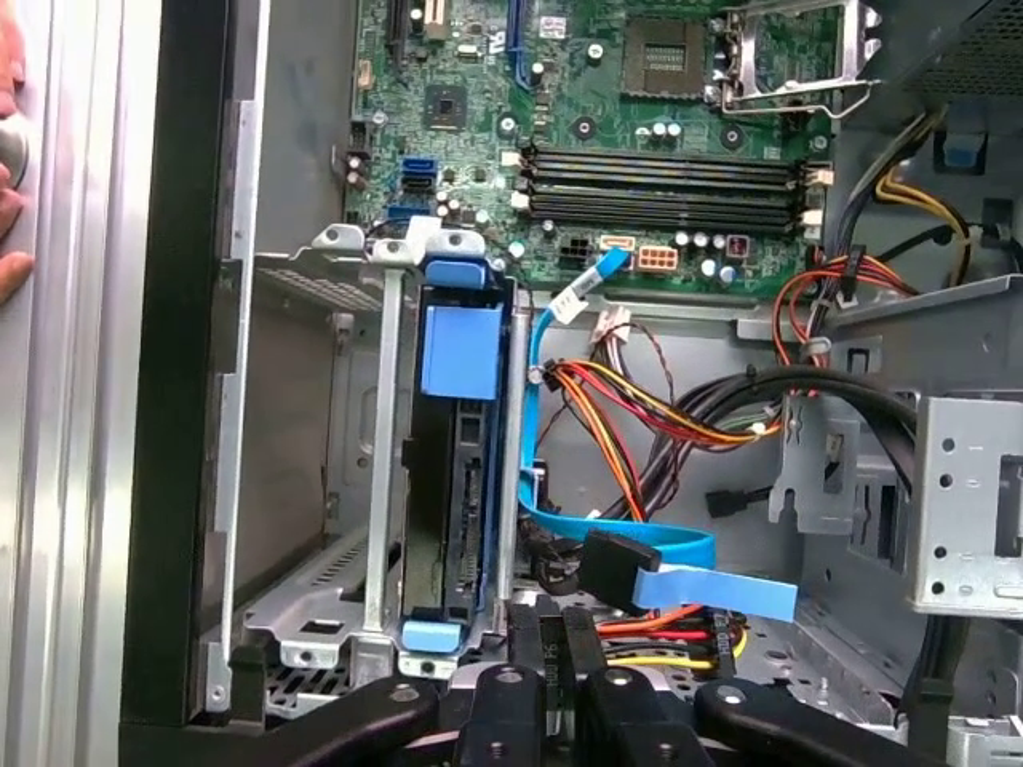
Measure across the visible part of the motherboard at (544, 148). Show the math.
Real size ≈ 23.9 cm
Opposite edges: (350, 148), (830, 148)
Size in pixels = 830 − 350 = 480 px
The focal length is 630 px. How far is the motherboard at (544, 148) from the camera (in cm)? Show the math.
Depth = focal length × real size / size in pixels = 630 × 23.9 / 480 = 31.4 cm
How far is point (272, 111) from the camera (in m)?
0.237
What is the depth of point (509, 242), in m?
0.319
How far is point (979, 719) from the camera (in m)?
0.179
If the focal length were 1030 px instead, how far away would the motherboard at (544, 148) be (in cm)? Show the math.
Depth = focal length × real size / size in pixels = 1030 × 23.9 / 480 = 51.3 cm
